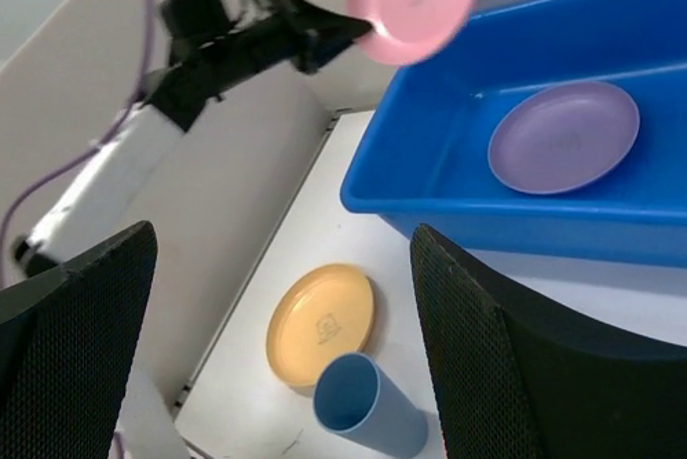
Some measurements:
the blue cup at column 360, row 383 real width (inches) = 2.9
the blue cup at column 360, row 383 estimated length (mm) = 135
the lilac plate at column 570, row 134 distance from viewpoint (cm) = 74.7
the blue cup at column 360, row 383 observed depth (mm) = 615
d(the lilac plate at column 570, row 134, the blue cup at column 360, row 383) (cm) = 44.4
